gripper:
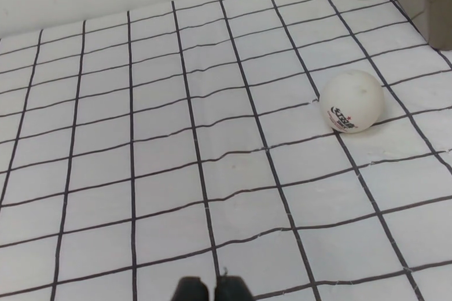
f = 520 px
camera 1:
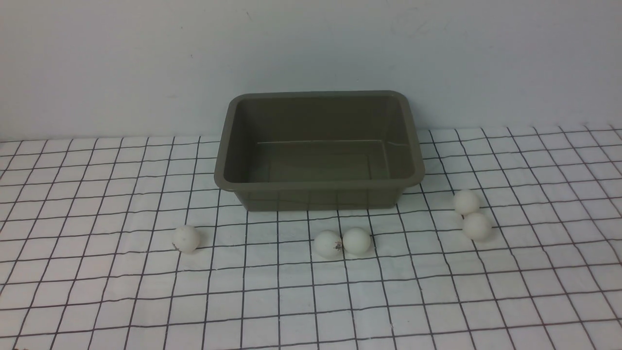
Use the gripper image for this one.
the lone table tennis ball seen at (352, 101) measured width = 1.5 inches
